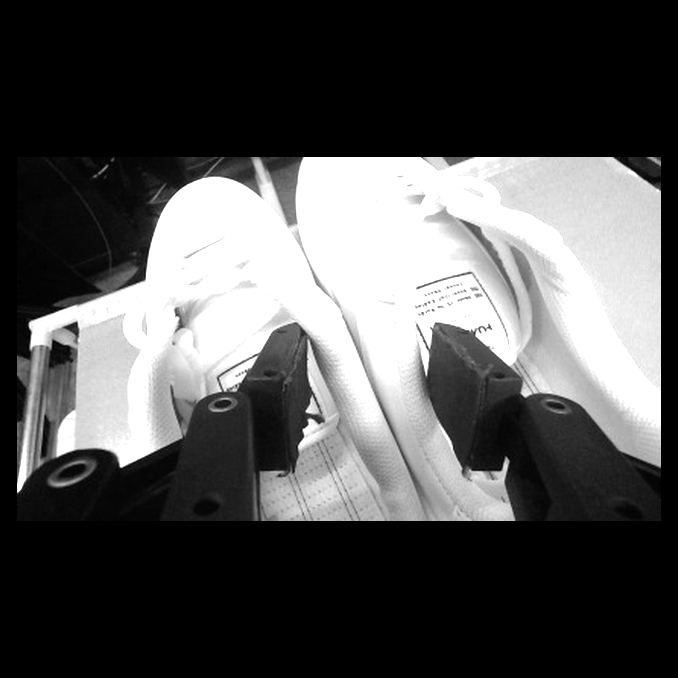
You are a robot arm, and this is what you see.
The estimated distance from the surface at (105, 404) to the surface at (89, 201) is 1289 mm.
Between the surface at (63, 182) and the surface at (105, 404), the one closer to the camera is the surface at (105, 404).
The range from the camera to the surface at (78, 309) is 248 mm.
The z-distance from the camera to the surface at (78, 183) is 1098 mm.
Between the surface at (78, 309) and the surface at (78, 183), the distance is 1196 mm.
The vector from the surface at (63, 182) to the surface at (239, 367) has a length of 1367 mm.
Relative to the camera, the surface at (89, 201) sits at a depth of 1142 mm.
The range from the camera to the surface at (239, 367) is 147 mm.
